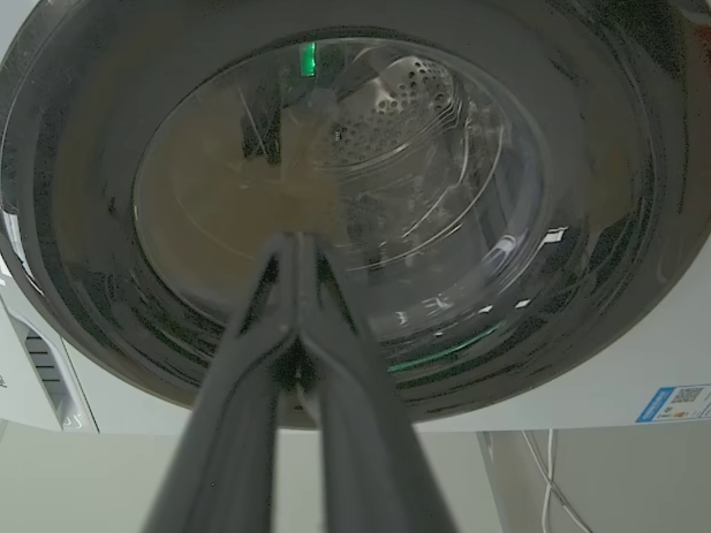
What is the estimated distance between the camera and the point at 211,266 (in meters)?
0.49

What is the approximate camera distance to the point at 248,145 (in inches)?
16.89

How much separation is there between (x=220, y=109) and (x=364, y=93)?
108 millimetres

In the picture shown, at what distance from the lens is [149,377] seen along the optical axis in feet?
1.68

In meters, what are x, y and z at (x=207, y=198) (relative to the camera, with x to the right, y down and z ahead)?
(-0.119, -0.055, 0.448)

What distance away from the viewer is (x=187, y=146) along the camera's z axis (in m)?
0.40

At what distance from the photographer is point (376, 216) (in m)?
0.51

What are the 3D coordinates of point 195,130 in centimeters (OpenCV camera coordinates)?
(-11.4, -9.7, 39.1)

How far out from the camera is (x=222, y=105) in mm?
379

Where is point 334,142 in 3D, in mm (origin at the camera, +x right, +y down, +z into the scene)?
(-17, -99, 449)

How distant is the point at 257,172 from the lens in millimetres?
452

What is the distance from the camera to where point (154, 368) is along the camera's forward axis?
506 mm

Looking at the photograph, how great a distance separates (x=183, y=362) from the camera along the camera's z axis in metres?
0.51
